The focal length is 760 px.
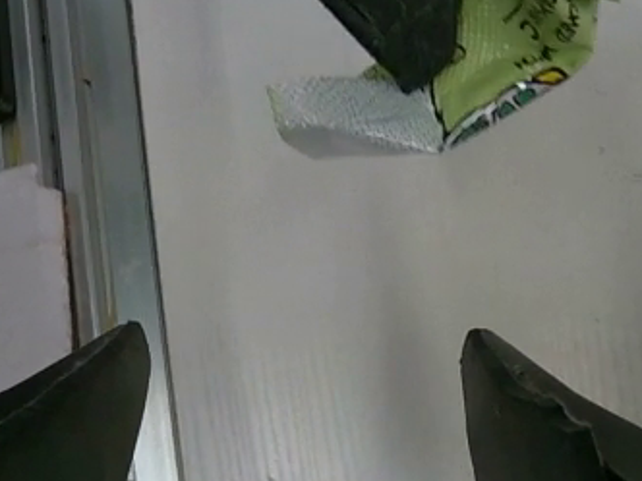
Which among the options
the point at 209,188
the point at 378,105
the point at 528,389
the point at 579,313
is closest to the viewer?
the point at 528,389

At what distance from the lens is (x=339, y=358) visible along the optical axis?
1.010 ft

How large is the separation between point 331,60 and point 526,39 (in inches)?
7.66

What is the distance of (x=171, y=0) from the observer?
349mm

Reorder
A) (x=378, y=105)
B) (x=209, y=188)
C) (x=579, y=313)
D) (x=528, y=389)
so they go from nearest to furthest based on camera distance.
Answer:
(x=528, y=389) → (x=378, y=105) → (x=579, y=313) → (x=209, y=188)

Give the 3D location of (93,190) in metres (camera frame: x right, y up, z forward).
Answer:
(-0.103, 0.023, 0.345)

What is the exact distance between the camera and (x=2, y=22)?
1.178 ft

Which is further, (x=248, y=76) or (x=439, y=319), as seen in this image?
(x=248, y=76)

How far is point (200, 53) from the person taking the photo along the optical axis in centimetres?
34.2

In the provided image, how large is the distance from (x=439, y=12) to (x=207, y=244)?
196 mm

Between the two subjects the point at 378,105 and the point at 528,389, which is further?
the point at 378,105

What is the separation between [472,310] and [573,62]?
0.171m

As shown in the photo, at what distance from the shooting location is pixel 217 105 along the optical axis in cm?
33.6

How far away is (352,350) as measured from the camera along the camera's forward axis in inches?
12.10

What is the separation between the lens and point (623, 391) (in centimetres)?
28.7

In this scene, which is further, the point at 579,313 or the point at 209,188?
the point at 209,188

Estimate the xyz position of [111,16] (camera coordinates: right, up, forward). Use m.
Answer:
(-0.098, 0.105, 0.359)

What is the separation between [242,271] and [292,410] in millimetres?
62

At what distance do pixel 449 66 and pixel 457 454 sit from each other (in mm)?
186

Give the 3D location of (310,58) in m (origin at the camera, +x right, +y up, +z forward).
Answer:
(-0.004, 0.079, 0.333)

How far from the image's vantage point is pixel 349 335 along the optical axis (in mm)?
309

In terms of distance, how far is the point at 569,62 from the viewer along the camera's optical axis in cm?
14.3

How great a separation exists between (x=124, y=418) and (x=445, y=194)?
20.6 cm
